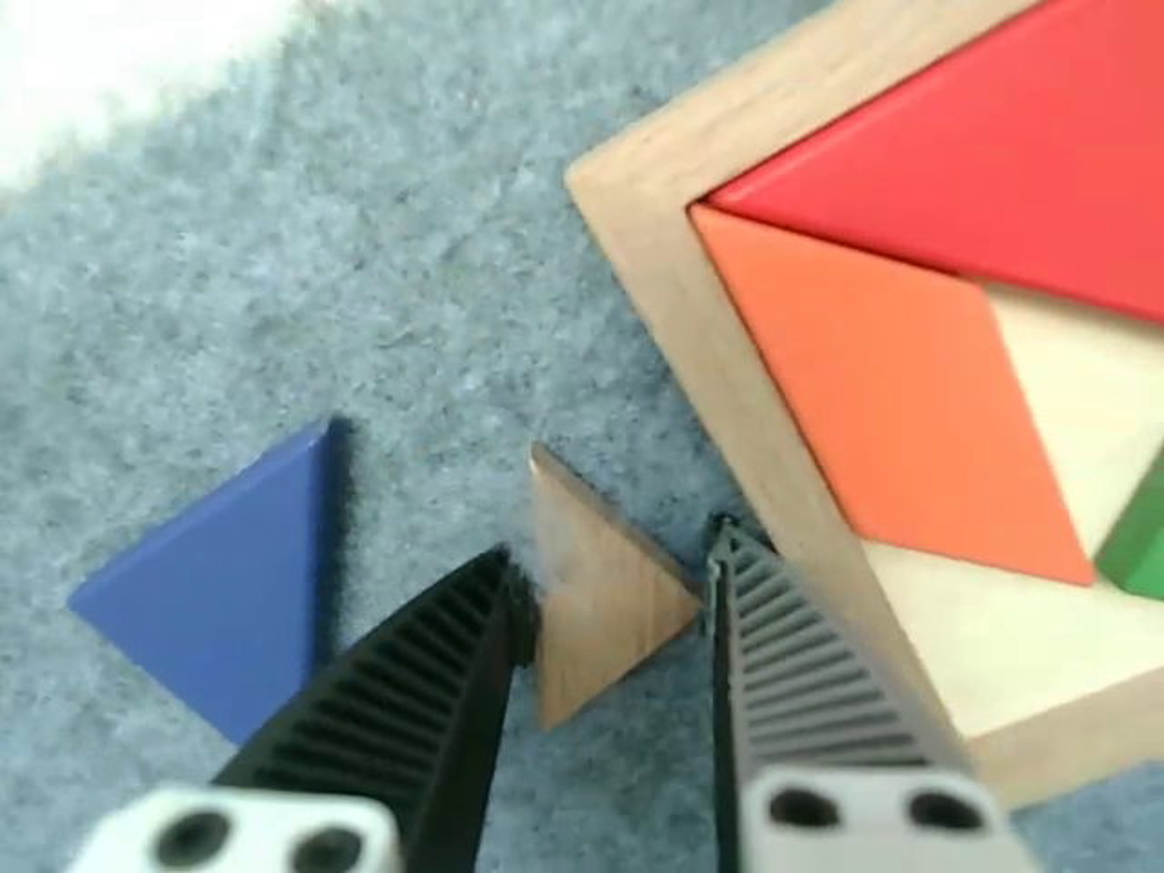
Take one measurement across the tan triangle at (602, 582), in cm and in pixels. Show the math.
True size ≈ 2.2 cm
Edges: (540, 584), (691, 580)
Apparent size = sqrt((691 - 540)^2 + (584 - 580)^2) = 151 px
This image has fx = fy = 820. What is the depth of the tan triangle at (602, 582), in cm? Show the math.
Depth = focal length * true size / apparent size = 820 * 2.2 / 151 = 11.9 cm
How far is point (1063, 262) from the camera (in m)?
0.09
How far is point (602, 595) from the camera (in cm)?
11.7
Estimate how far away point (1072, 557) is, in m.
0.11
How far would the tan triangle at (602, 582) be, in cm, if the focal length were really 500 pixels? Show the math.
Depth = focal length * true size / apparent size = 500 * 2.2 / 151 = 7.3 cm
